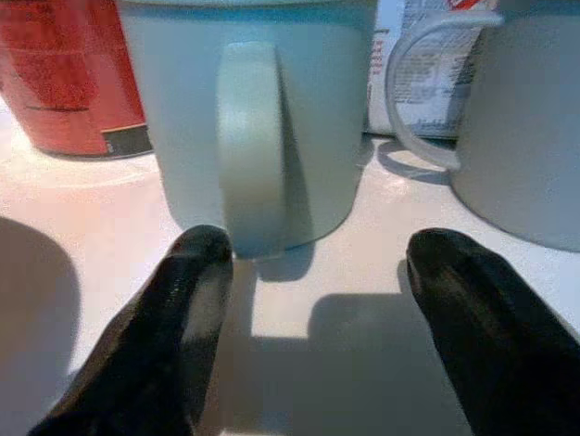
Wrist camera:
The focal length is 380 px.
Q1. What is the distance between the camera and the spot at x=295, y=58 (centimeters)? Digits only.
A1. 9.4

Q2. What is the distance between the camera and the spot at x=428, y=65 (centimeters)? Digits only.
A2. 17.0

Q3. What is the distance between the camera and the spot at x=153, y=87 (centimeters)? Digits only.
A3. 11.2

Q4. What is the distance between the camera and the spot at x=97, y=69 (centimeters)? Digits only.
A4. 15.9

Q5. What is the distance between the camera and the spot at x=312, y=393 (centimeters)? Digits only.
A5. 9.2

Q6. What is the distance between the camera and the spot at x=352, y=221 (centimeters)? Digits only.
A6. 14.6

